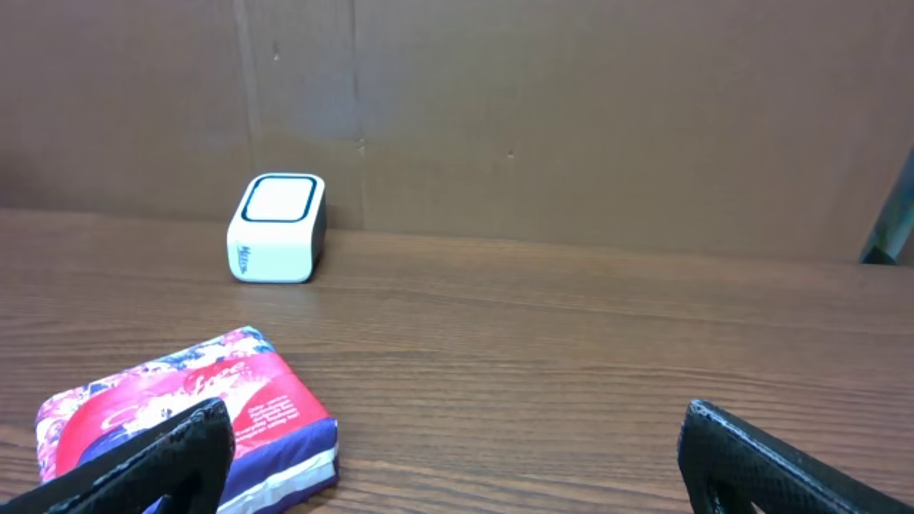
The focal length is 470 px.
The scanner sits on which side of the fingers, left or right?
Left.
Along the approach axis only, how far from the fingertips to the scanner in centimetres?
Approximately 39 cm.
